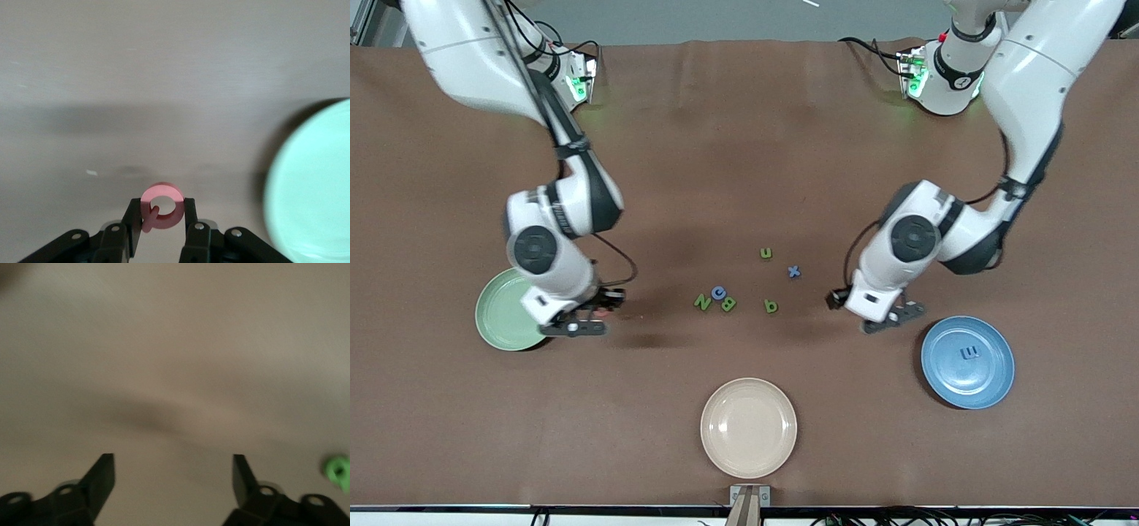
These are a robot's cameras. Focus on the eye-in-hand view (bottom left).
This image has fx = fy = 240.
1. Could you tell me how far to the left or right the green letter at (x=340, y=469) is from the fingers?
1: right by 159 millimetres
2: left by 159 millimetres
1
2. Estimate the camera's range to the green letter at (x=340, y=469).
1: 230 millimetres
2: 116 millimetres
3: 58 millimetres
1
